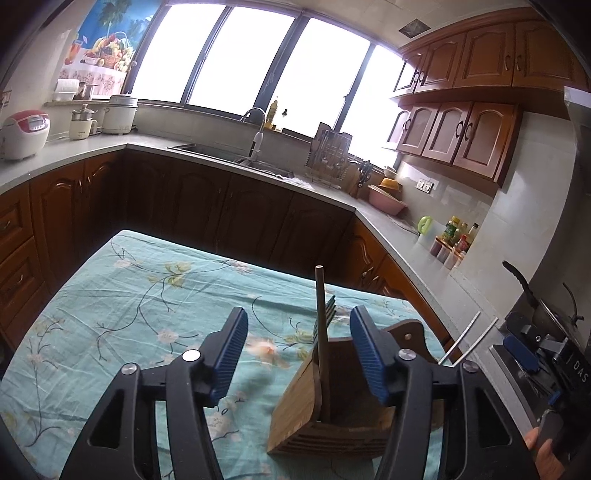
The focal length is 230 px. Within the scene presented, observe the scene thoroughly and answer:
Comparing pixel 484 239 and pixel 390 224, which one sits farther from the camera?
pixel 390 224

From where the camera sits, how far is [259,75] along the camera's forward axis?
1323 millimetres

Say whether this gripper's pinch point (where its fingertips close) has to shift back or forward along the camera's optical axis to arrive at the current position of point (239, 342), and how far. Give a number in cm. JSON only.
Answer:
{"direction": "back", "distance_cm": 3.6}

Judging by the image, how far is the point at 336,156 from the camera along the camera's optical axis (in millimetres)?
1494

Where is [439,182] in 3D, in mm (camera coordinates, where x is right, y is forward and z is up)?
(997, 1376, 479)

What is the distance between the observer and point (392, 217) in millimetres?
1474

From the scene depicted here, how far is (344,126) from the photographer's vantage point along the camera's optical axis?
4.946 ft

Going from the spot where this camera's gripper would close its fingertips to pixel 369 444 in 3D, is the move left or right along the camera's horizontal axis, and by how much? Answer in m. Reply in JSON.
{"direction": "right", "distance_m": 0.063}

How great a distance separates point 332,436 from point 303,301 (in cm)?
30.6

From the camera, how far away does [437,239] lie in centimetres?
108.1

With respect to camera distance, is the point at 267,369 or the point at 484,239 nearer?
the point at 267,369

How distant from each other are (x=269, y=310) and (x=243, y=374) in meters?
0.136

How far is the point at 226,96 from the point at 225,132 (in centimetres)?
30.7

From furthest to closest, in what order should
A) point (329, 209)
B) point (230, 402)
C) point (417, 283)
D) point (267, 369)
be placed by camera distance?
point (329, 209), point (417, 283), point (267, 369), point (230, 402)

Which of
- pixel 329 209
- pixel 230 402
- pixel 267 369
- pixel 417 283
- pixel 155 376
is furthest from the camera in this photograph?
pixel 329 209

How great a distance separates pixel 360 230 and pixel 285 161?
724mm

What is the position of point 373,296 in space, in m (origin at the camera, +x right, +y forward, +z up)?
(0.187, 0.544, -0.112)

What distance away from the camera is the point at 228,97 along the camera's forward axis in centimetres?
138.0

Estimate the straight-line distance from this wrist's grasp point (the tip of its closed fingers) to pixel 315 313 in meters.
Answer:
0.299

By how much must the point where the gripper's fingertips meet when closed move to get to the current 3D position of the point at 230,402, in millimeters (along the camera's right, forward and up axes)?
(-78, 92, -143)

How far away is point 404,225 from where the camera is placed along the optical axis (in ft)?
4.695

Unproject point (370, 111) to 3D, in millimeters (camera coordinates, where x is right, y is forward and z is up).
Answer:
(545, 1453, 1029)

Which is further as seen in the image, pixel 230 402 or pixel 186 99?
pixel 186 99

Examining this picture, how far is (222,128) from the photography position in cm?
141.3

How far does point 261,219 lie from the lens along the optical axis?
1190 mm

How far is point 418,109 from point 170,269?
1799 millimetres

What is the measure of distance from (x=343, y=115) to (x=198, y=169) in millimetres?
1081
